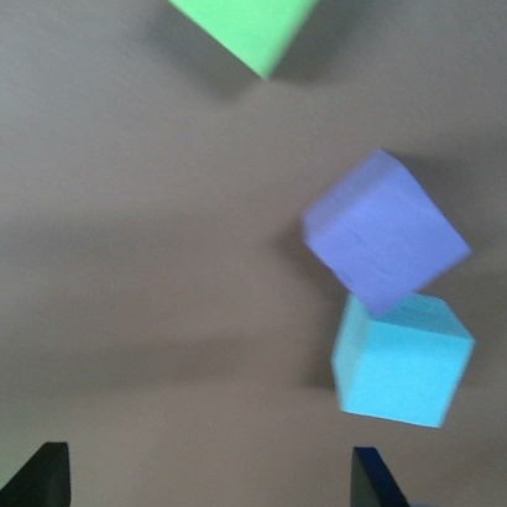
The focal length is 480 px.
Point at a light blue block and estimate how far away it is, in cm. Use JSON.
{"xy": [401, 359], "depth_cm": 26.5}
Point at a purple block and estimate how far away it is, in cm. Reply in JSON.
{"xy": [376, 229], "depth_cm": 23.8}
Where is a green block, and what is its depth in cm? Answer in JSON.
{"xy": [255, 21], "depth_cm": 20.6}
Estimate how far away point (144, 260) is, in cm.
31.7
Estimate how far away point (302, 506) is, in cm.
39.2
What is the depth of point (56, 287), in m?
0.33
